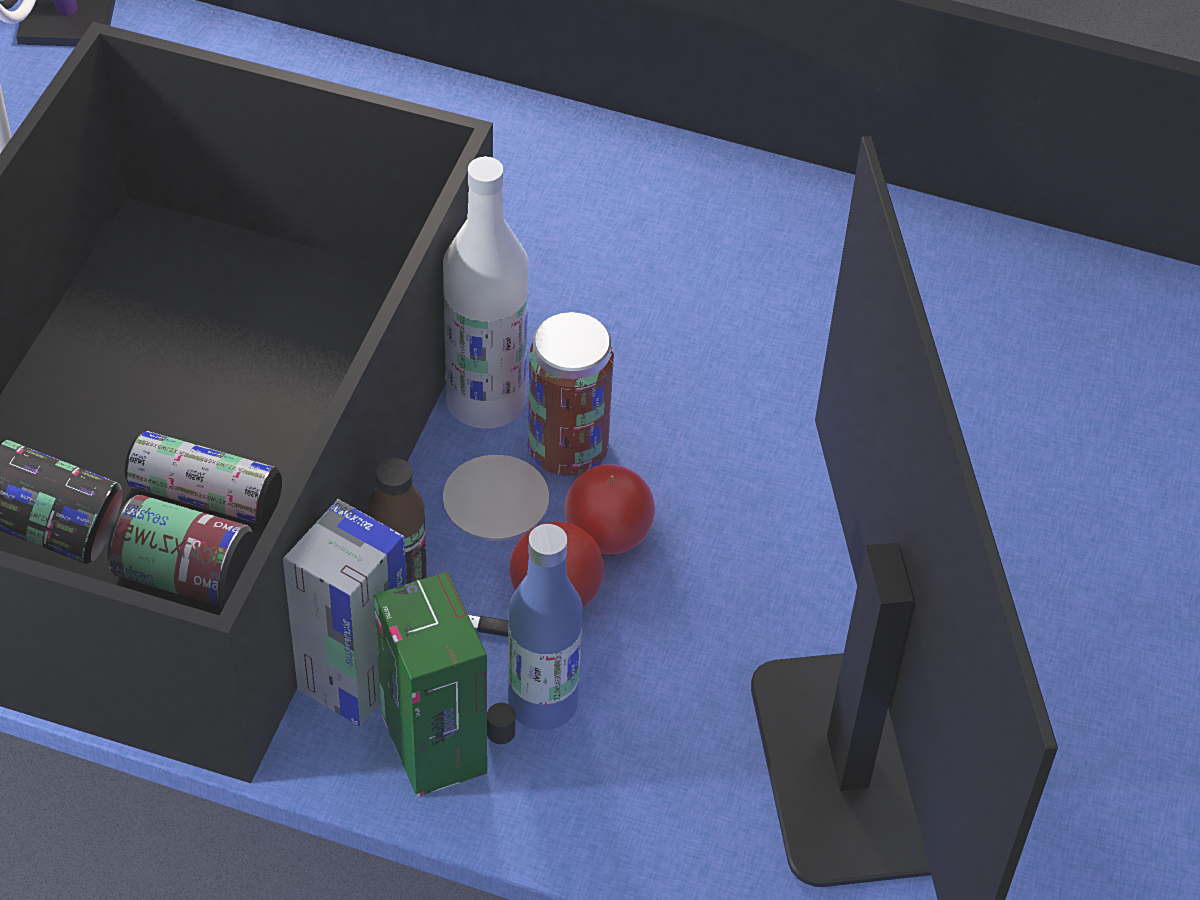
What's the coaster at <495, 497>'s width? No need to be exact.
0.1 m
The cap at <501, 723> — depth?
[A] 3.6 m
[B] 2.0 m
B
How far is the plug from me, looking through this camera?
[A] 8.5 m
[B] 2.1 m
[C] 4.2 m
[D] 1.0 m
B
